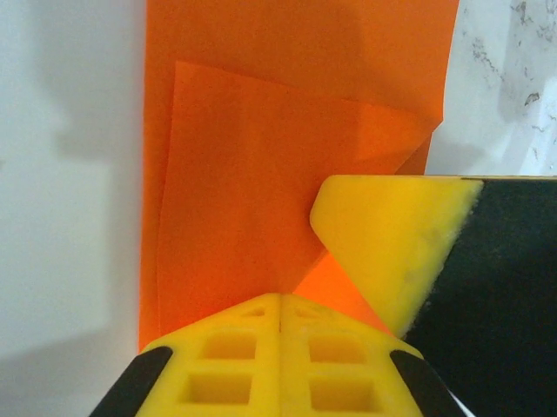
1. I'd like the distance from the camera to the orange paper located at (378, 52). Give it in cm. Just the number.
9.4
2. How far do I need to slide sideways to line up with the orange paper located at (378, 52), in cm? Just the number. Positive means right.
+2.6
